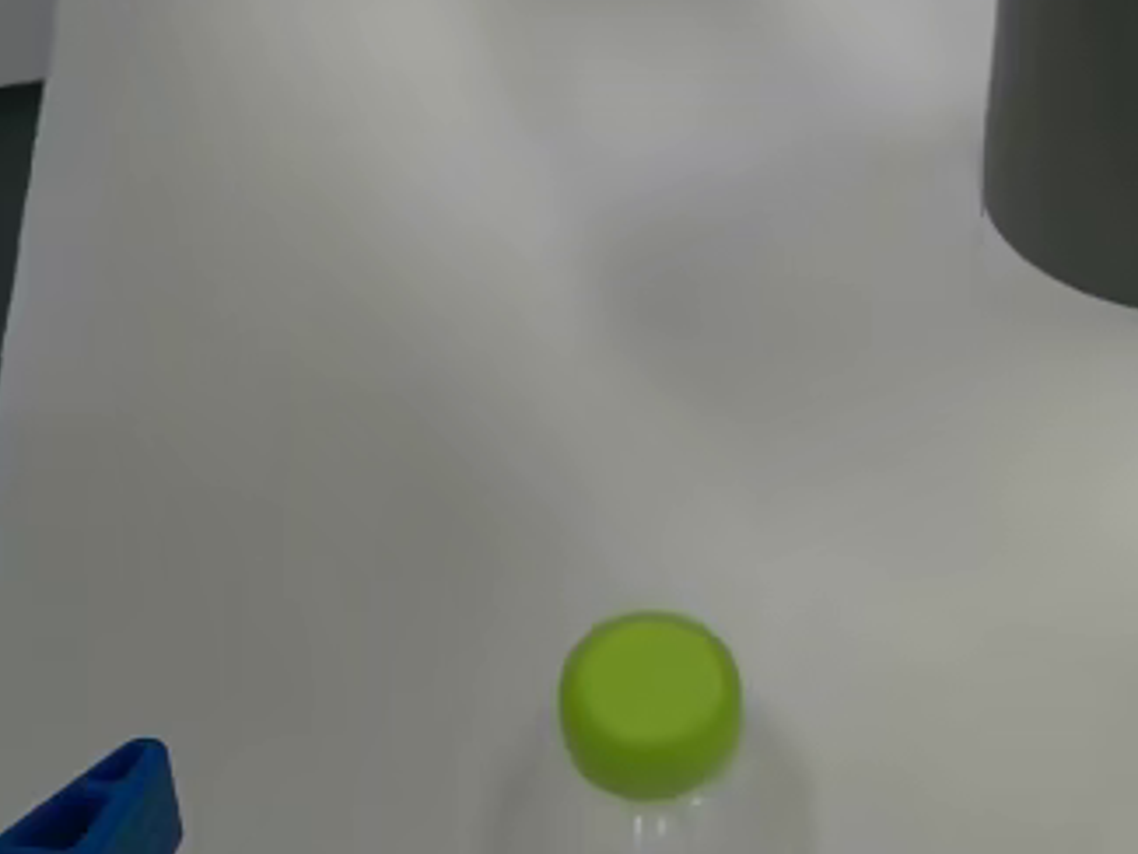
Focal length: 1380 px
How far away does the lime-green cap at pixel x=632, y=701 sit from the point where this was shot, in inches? Approx. 9 in.
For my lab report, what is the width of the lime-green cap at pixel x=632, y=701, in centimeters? Approx. 3 cm.
